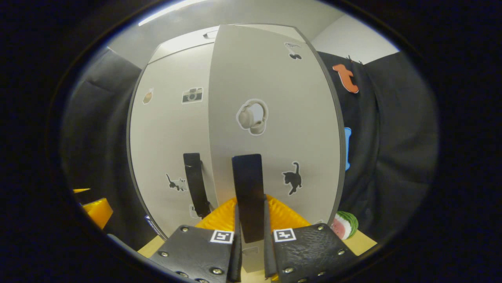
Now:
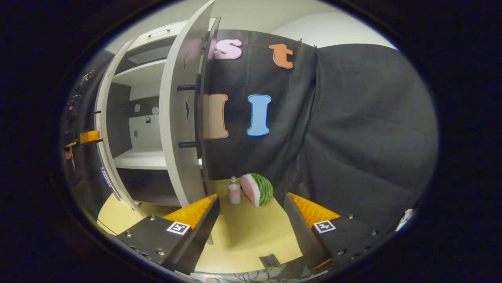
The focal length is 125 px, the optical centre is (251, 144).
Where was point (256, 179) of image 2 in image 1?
[345, 217]
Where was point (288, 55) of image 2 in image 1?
[350, 77]
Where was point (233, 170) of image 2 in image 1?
hidden
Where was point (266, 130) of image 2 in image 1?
[348, 166]
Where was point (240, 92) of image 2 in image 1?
hidden
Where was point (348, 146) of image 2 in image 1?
[412, 166]
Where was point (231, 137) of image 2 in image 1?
hidden
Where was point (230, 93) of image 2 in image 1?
hidden
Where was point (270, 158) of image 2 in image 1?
[349, 192]
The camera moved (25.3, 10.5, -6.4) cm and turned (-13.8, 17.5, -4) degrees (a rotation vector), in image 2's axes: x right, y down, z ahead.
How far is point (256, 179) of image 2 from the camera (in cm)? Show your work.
In image 1: (345, 217)
Lens distortion: too large to triangulate
Depth by eye ≈ 61.6 cm
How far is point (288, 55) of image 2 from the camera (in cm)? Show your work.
In image 1: (350, 77)
Lens distortion: too large to triangulate
Depth by eye ≈ 57.7 cm
